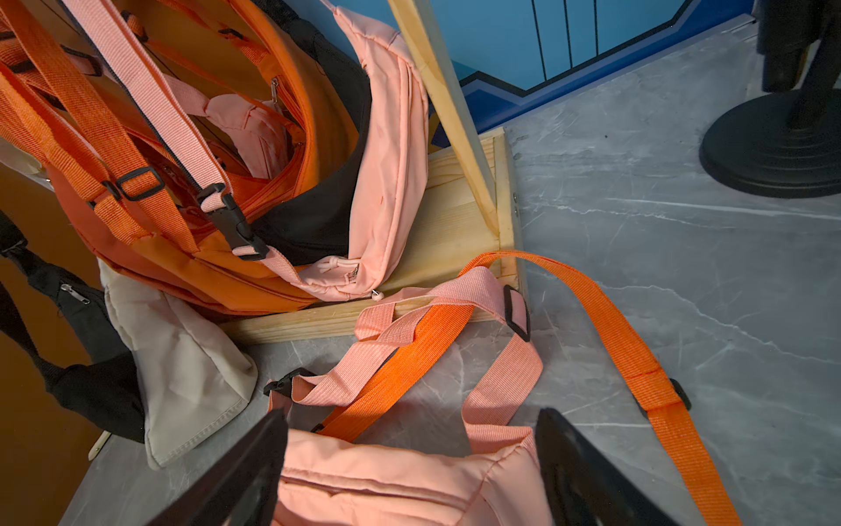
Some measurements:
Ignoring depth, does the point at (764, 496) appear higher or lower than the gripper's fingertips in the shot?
In the shot, the point at (764, 496) appears lower than the gripper's fingertips.
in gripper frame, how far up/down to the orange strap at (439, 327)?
The up/down offset of the orange strap at (439, 327) from the tool axis, in the end effector's frame, is 3.7 inches down.
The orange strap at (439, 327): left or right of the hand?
For alignment with the orange strap at (439, 327), the direction of travel is right.
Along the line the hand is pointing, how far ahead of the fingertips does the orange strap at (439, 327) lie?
In the pointing direction, the distance still to close between the jaws and the orange strap at (439, 327) is 6.4 inches.
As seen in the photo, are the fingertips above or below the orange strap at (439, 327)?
In the photo, the fingertips are below the orange strap at (439, 327).
